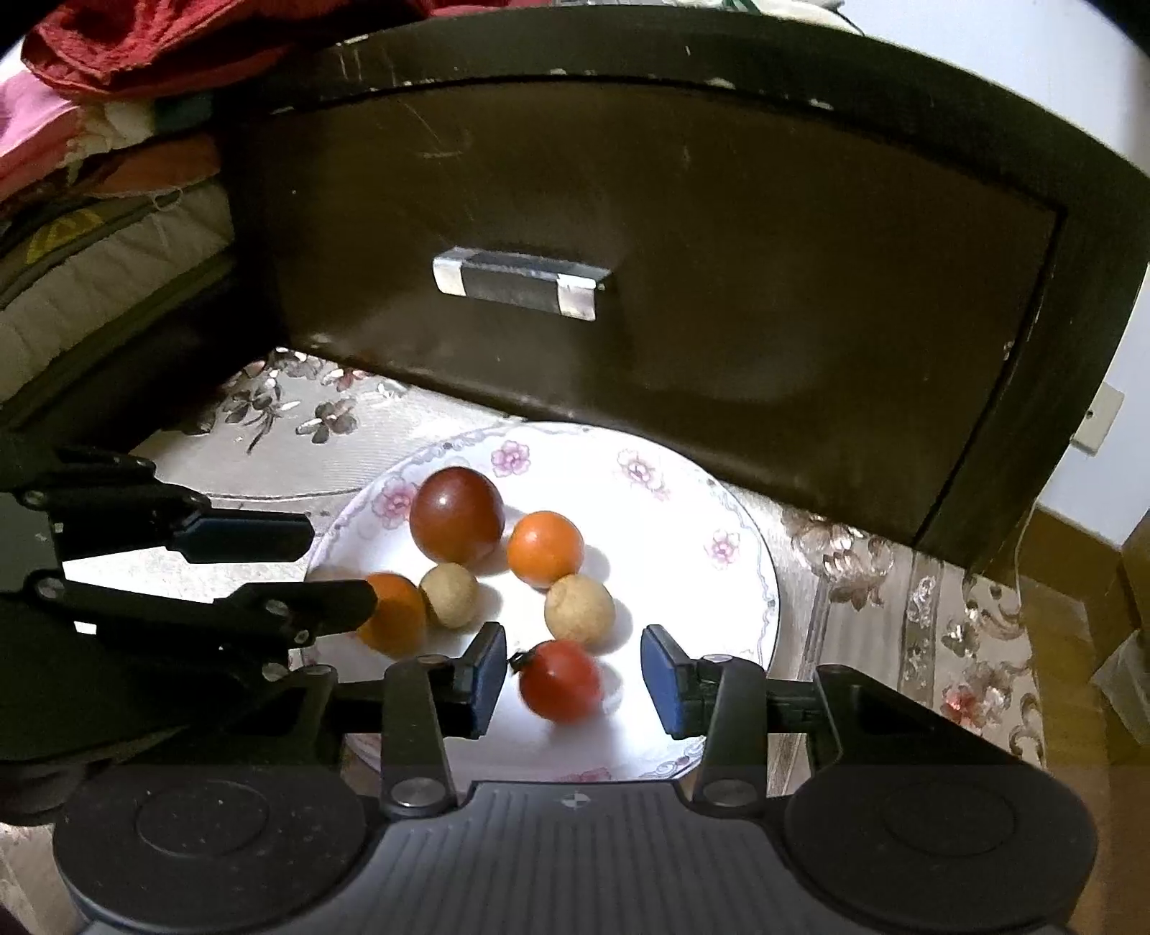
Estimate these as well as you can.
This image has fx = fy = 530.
Quick check: width of the small red tomato? (Unit: mm)
That'd be about 27 millimeters.
What's the z-distance of the white floral plate from the camera? (Unit: mm)
Somewhere near 220 millimeters.
I'm wondering how far the small red tomato at (560, 680) is from the white floral plate at (719, 503). (Unit: mm)
Around 102 millimeters.
What's the z-distance of the large dark red fruit from the camera? (Unit: mm)
Maybe 204 millimeters.
